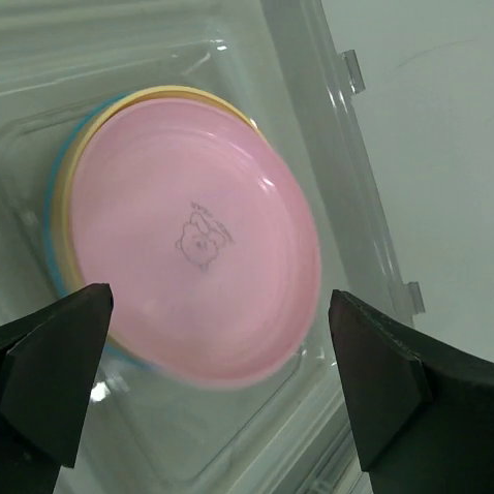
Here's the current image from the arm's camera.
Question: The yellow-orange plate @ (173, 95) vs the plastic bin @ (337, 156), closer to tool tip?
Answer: yellow-orange plate

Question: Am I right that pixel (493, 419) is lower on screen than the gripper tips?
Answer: yes

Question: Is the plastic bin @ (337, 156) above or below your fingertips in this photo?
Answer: above

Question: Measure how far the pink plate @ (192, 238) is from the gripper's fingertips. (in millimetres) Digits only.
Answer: 137

